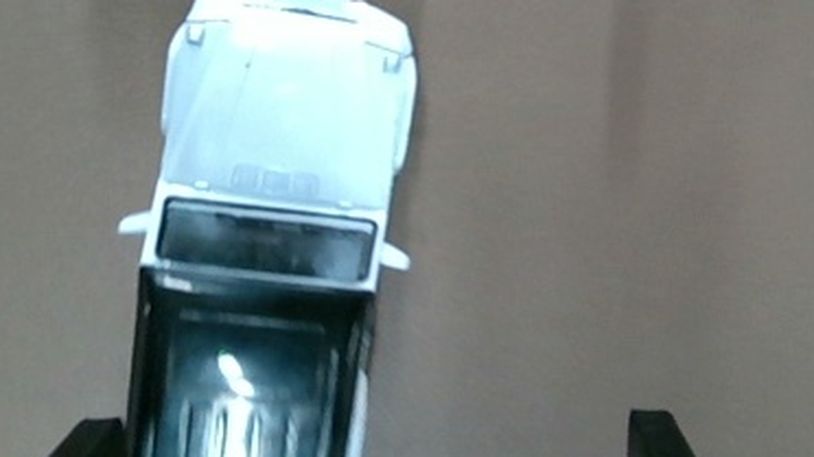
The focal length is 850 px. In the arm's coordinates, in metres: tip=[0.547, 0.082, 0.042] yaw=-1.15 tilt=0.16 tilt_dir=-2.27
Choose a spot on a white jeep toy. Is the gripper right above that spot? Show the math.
White jeep toy: at (276, 147)
Spot straight below the gripper: (380, 331)
Error right in the picture ≈ -0.017 m
Error up in the picture ≈ 0.058 m
Picture right, in the arm's axes = (cos(yaw), sin(yaw)) = (cos(-1.15), sin(-1.15)) = (0.408, -0.913)
Picture up, in the arm's axes = (-sin(yaw), cos(yaw)) = (0.913, 0.408)
Move = error right × picture right + error up × picture up = -0.017 × (0.408, -0.913) + 0.058 × (0.913, 0.408) = (0.046, 0.039) m
Target = tip + move = (0.547, 0.082) + (0.046, 0.039) = (0.593, 0.121) m
Length of the move = √(0.046² + 0.039²) = 0.060 m
Lined up (within 0.02 m)? 0.060 ≥ 0.02, so no
